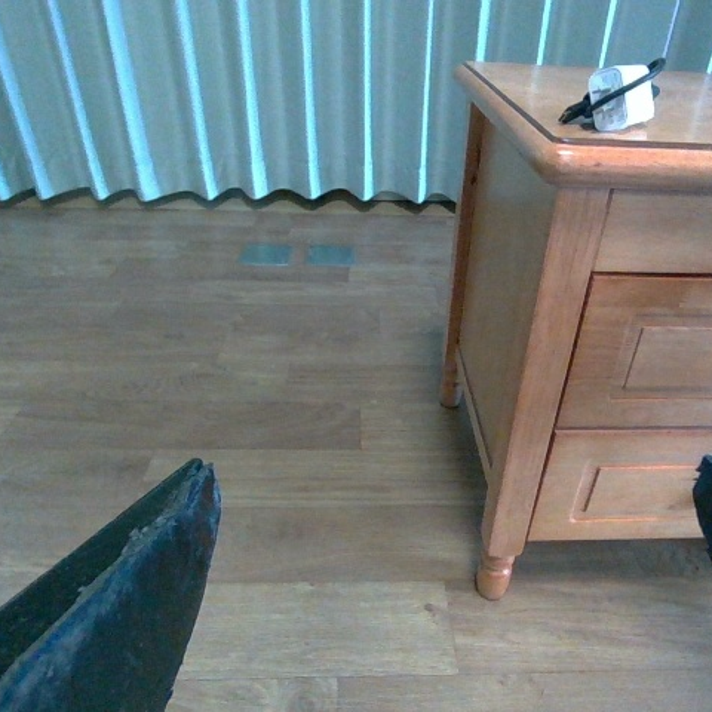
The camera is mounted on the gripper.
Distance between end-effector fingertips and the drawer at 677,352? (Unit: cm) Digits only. 42.6
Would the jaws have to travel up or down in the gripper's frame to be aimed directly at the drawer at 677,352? down
